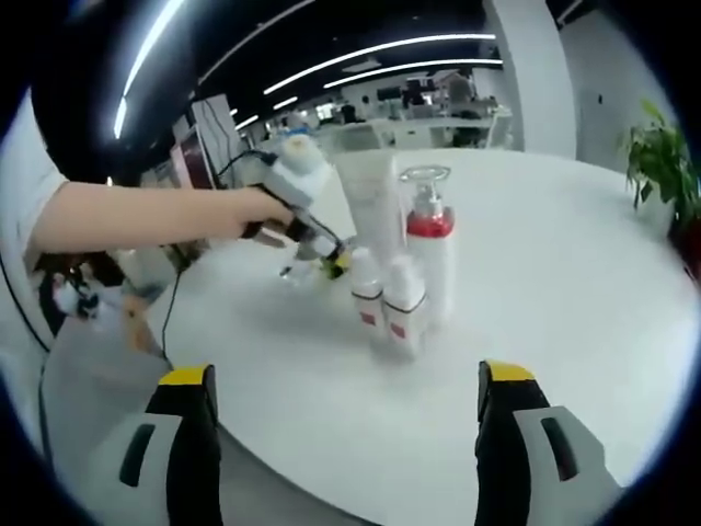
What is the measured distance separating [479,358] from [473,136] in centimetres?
319.4

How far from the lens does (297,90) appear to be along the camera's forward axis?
3.885 meters

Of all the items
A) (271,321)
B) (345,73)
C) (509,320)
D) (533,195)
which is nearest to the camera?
(509,320)

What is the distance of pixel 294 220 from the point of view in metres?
0.270

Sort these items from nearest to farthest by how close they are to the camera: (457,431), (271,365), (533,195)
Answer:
1. (457,431)
2. (271,365)
3. (533,195)

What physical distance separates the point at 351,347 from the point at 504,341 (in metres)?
0.174

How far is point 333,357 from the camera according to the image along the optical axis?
24.9cm

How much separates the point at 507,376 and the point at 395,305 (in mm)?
108

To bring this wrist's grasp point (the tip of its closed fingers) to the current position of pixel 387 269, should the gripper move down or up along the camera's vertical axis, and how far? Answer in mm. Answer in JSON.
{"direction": "up", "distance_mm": 52}

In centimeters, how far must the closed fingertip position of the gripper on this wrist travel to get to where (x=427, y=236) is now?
10.7

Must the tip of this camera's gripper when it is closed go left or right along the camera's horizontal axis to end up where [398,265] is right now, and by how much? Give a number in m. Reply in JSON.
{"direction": "right", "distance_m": 0.026}

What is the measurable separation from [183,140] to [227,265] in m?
0.521

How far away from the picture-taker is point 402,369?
215 millimetres

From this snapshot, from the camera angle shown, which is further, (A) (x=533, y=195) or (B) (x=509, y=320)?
(A) (x=533, y=195)

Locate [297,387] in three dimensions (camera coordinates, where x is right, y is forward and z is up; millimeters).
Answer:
(-53, 226, -134)

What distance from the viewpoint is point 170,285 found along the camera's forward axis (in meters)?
0.533

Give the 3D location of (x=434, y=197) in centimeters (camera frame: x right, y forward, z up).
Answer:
(6.9, 16.6, 5.2)

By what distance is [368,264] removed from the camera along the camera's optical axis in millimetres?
185

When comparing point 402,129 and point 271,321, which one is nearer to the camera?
point 271,321

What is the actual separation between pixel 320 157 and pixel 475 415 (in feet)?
1.018

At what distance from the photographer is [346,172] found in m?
0.195

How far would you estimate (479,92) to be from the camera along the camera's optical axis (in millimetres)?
2975

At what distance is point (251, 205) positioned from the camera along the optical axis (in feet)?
0.788

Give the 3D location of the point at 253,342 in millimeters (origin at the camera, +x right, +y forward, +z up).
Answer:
(-130, 296, -109)

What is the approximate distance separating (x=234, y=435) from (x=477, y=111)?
3750mm

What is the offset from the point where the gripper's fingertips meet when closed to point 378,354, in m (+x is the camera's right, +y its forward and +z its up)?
(0.024, 0.109, -0.042)

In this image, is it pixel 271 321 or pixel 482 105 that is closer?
pixel 271 321
